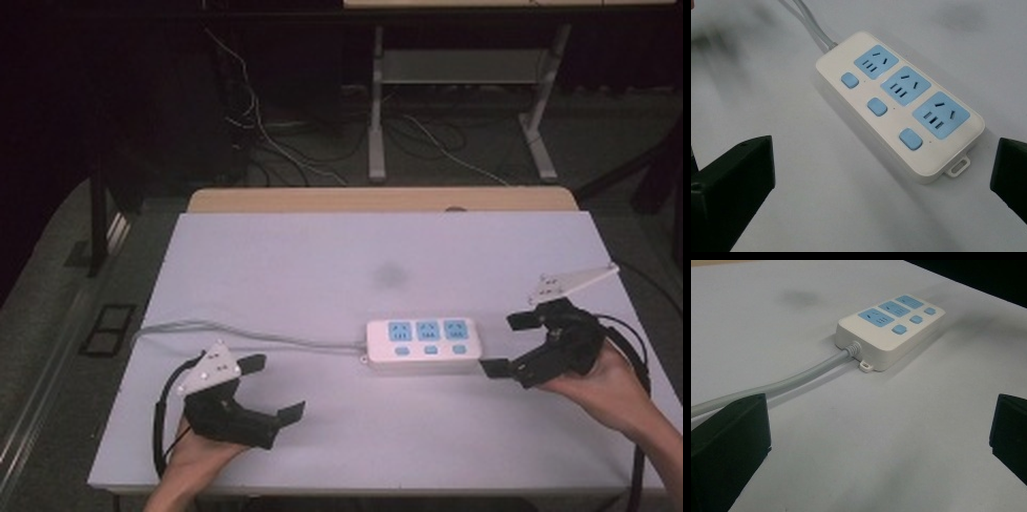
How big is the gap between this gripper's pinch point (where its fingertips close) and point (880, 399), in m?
0.10

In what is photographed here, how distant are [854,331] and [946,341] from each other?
6.02 inches

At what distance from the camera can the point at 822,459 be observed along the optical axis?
16.3cm

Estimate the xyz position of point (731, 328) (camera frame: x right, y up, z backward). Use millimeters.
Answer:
(-143, 64, -254)

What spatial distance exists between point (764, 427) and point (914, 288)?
44.3 cm

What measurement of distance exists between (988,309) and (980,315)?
1.99 inches

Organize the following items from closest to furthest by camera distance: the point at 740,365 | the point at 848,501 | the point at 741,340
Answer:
the point at 848,501, the point at 740,365, the point at 741,340

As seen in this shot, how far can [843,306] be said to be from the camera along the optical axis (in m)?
0.34

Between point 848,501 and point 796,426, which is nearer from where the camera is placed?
point 848,501

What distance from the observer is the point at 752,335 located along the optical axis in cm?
25.2

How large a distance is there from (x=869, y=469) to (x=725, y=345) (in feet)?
0.62

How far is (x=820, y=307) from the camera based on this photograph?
1.065 ft

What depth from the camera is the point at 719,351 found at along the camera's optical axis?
8.84 inches

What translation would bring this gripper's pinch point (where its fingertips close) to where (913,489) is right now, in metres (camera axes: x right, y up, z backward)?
(0.028, -0.065, -0.046)

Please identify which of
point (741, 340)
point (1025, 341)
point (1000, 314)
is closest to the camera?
point (741, 340)

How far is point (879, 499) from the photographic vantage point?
0.15 meters

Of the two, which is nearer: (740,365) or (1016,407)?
(1016,407)

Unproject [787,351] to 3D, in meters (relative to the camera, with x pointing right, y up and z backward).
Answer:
(-0.077, 0.036, -0.242)

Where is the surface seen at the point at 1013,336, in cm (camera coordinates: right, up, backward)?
(25.1, 8.0, -37.0)

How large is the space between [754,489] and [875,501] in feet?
0.25

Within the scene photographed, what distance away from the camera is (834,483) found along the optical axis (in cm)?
15.3

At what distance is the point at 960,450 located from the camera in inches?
7.50

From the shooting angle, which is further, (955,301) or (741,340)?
(955,301)

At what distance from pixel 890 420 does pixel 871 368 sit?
63 mm

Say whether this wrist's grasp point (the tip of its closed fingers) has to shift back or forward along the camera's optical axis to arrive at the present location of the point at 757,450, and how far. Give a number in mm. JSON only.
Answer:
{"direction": "back", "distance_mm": 36}

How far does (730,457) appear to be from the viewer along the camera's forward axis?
64 mm

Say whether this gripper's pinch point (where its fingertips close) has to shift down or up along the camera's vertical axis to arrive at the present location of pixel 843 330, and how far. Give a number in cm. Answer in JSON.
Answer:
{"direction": "up", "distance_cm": 6.6}
